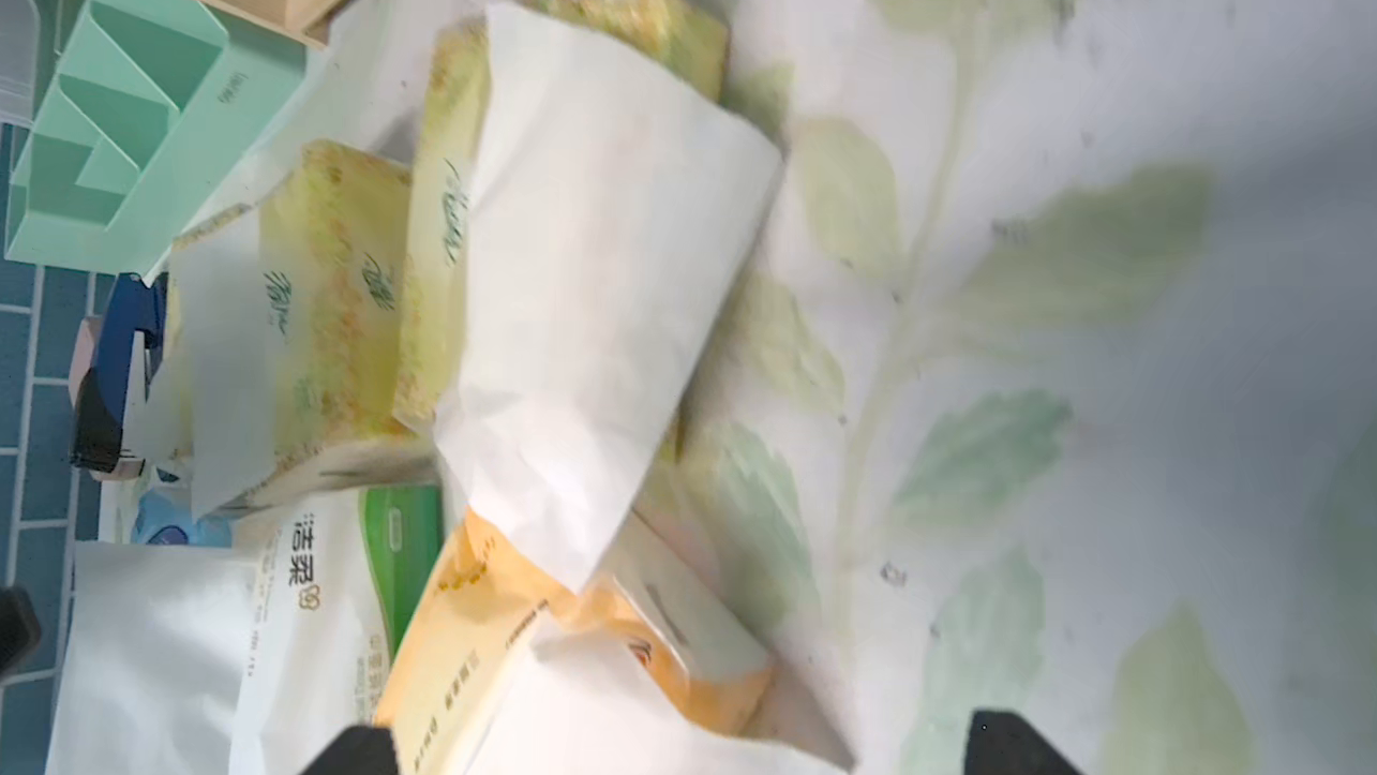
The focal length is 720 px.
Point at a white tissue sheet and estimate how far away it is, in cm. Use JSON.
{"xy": [619, 189], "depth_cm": 18.6}
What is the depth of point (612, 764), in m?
0.169
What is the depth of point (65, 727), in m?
0.253
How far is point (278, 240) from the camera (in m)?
0.298
